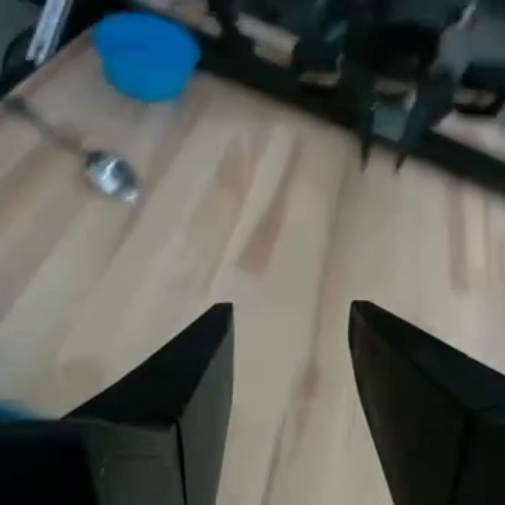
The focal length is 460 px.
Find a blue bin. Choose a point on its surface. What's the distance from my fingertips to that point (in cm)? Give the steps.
Where the fingertips would meet: at (303, 328), depth: about 10.9 cm
Blue bin: at (146, 48), depth: about 55.8 cm
Ahead = object depth - fingertip depth = 55.8 - 10.9 = 44.9 cm
Right of the fingertips: about -14.9 cm
Down from the fingertips: about -26.6 cm
Straight-line distance = sqrt(ahead^2 + right^2 + down^2) = sqrt(44.9^2 + (-14.9)^2 + (-26.6)^2) = 54.3 cm
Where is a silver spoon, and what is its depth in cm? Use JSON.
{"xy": [112, 177], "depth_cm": 44.2}
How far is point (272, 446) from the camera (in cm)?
34.0
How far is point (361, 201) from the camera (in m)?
0.54
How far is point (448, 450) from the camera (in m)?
0.06
